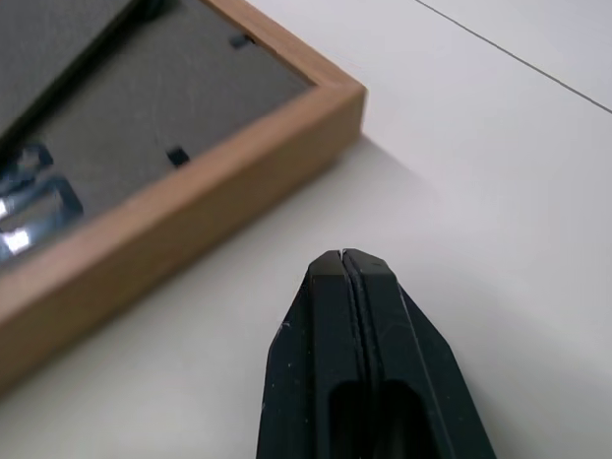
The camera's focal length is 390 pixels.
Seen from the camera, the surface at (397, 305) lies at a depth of 67 millimeters.
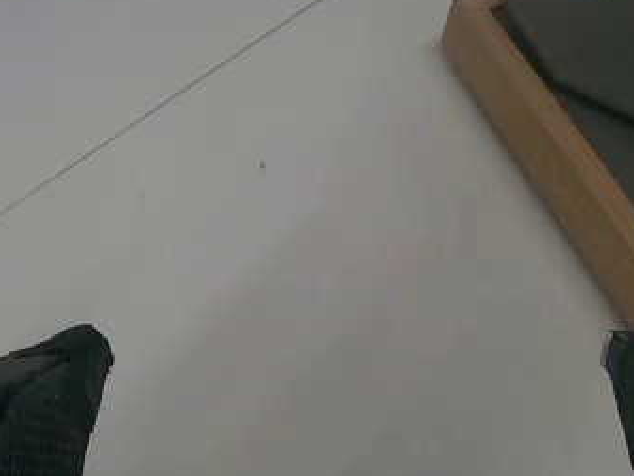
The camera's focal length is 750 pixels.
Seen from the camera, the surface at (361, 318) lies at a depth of 219 millimeters.
